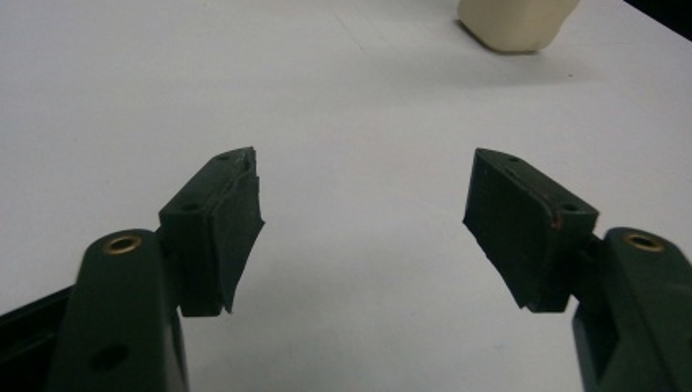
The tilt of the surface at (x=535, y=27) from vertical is 2 deg.
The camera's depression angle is 48 deg.
